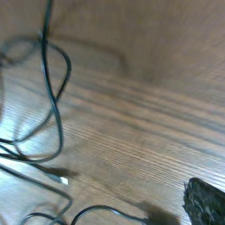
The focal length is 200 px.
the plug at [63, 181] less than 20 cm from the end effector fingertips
Yes.
